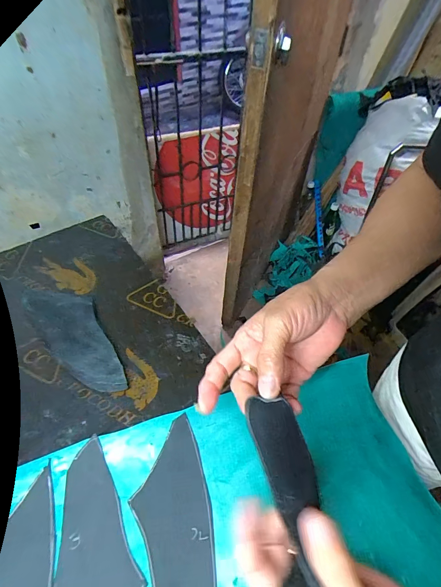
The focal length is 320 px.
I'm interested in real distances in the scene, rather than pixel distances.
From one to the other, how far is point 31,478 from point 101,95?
971mm

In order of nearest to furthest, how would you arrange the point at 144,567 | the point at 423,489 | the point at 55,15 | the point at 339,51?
the point at 144,567 → the point at 423,489 → the point at 55,15 → the point at 339,51

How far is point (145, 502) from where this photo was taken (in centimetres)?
30.6

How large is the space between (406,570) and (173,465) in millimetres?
232

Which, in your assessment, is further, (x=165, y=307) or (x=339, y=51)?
(x=339, y=51)

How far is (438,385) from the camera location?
0.33m

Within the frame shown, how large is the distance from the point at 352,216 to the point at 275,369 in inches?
51.18

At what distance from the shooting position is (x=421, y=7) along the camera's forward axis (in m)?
1.06

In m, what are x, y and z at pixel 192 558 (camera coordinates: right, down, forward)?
(-0.025, 0.236, 0.282)

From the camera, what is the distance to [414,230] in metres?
0.30

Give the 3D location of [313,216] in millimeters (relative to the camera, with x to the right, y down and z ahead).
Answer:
(478, -396, 1629)

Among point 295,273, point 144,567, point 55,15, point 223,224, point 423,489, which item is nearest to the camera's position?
point 144,567

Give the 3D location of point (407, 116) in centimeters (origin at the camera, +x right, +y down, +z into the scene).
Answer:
(60.5, -57.2, 102.2)

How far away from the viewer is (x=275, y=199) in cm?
109.5

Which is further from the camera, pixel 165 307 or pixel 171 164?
pixel 171 164

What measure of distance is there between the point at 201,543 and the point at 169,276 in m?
1.28

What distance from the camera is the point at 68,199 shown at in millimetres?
1008

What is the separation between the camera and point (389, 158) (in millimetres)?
1049

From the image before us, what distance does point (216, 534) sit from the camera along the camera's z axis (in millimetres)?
293

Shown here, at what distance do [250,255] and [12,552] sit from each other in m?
1.02

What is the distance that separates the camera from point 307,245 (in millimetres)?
1410

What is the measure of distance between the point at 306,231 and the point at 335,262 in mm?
1492

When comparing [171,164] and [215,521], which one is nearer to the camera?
[215,521]
